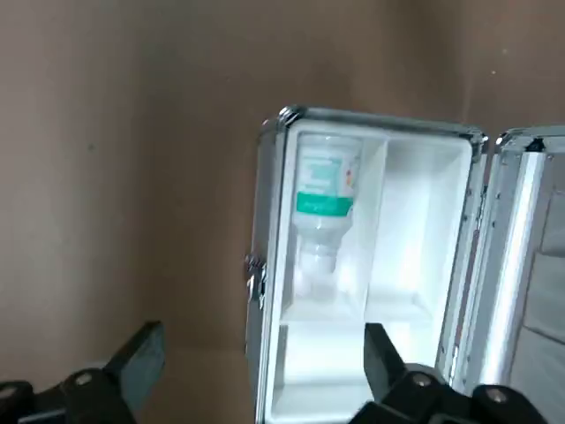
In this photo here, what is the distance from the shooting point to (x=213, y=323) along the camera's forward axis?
36.1 centimetres

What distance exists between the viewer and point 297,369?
11.54 inches

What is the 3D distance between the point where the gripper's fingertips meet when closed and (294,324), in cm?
9.8

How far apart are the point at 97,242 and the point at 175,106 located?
0.149 m

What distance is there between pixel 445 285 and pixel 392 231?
6.1cm

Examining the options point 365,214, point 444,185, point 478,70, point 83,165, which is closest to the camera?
point 365,214

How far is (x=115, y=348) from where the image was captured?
0.347m

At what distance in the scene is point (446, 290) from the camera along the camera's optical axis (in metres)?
0.280

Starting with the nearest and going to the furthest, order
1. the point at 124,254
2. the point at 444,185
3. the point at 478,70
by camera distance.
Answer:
the point at 444,185, the point at 124,254, the point at 478,70

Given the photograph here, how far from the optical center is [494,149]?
25.0 centimetres

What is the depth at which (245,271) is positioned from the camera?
0.359 metres

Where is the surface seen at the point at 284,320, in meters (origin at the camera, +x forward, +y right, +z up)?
(0.249, 0.000, -0.075)

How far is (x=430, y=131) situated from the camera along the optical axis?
0.810ft

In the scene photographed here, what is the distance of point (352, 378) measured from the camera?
30.3cm

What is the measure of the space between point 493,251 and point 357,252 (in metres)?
0.106

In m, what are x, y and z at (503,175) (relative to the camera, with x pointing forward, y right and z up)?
(0.252, 0.163, 0.031)

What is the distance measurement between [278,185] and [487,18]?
316 mm

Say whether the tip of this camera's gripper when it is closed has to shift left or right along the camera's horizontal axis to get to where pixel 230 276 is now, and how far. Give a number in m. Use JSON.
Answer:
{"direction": "left", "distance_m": 0.047}

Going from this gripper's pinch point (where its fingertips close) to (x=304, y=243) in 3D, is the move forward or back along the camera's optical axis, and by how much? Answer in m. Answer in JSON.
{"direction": "forward", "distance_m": 0.089}

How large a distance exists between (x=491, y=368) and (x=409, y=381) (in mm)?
239

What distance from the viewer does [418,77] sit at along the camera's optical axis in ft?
1.169

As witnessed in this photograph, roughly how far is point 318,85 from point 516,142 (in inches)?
7.10

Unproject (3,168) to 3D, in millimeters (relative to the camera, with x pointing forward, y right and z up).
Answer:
(301, -248, 43)

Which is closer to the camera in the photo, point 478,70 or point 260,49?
point 260,49

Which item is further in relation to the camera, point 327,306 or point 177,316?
point 177,316

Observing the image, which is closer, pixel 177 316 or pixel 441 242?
pixel 441 242

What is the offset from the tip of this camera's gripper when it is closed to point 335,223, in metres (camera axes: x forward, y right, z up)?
(0.083, 0.044, 0.046)
